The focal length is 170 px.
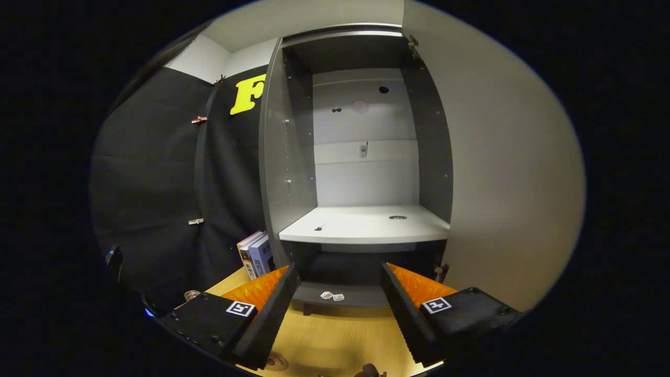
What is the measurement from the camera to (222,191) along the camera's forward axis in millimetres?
750

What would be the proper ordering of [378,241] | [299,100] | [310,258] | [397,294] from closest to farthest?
[397,294]
[378,241]
[299,100]
[310,258]

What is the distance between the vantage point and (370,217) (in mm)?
408

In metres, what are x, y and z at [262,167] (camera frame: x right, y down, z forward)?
(-0.135, -0.053, 0.284)

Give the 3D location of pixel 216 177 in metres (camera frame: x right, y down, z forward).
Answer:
(-0.651, -0.093, 0.749)

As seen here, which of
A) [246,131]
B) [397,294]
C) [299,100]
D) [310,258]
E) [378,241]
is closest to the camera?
[397,294]

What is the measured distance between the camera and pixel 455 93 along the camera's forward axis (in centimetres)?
18.0

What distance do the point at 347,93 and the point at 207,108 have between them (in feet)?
3.079

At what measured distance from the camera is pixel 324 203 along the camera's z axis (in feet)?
1.836

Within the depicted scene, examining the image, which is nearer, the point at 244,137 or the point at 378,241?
the point at 378,241

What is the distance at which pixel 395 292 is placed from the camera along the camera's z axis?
0.307 ft

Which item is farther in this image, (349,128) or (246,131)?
(246,131)

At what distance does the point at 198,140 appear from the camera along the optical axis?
0.708 meters

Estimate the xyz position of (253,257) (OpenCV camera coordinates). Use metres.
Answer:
(-0.237, 0.210, 0.409)

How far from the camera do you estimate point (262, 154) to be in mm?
281

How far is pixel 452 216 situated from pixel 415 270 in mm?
256

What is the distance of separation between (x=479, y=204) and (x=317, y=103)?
59.3 cm

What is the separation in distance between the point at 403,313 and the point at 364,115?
58.8 centimetres

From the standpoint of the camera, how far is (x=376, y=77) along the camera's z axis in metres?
0.492

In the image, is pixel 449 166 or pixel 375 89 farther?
pixel 375 89

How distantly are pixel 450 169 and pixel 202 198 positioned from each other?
1115 mm

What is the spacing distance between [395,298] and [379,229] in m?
0.236

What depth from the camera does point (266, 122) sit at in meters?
0.279
